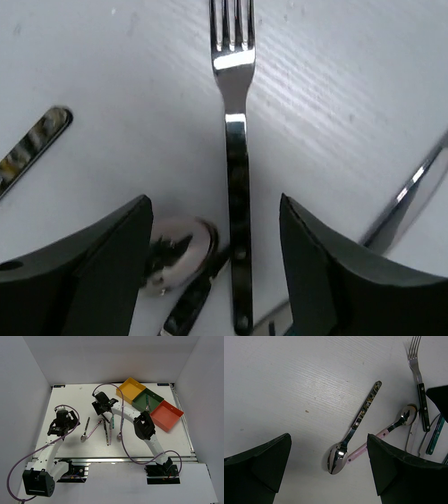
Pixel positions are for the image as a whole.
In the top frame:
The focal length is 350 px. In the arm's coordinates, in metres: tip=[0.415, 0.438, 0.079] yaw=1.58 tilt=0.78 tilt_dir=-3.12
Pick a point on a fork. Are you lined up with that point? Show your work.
Fork: at (234, 150)
Spot straight below the gripper: (220, 182)
Offset right in the image ≈ 0.008 m
Offset up in the image ≈ 0.019 m
Image right, in the arm's axes = (cos(yaw), sin(yaw)) = (cos(1.58), sin(1.58)) = (-0.009, 1.000)
Image up, in the arm's axes = (-sin(yaw), cos(yaw)) = (-1.000, -0.009)
Move = offset right · image right + offset up · image up = 0.008 · (-0.009, 1.000) + 0.019 · (-1.000, -0.009) = (-0.019, 0.008) m
New position = tip + move = (0.415, 0.438) + (-0.019, 0.008) = (0.396, 0.446) m
Length of the move = √((-0.019)² + 0.008²) = 0.021 m
Lined up (within 0.02 m)? 0.021 ≥ 0.02, so no
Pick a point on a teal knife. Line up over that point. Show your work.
Teal knife: at (418, 181)
Spot straight below the gripper: (220, 182)
Offset right in the image ≈ 0.116 m
Offset up in the image ≈ 0.001 m
Image right, in the arm's axes = (cos(yaw), sin(yaw)) = (cos(1.58), sin(1.58)) = (-0.009, 1.000)
Image up, in the arm's axes = (-sin(yaw), cos(yaw)) = (-1.000, -0.009)
Move = offset right · image right + offset up · image up = 0.116 · (-0.009, 1.000) + 0.001 · (-1.000, -0.009) = (-0.002, 0.116) m
New position = tip + move = (0.415, 0.438) + (-0.002, 0.116) = (0.413, 0.554) m
Length of the move = √((-0.002)² + 0.116²) = 0.116 m
Lined up already (within 0.02 m)? 0.116 ≥ 0.02, so no
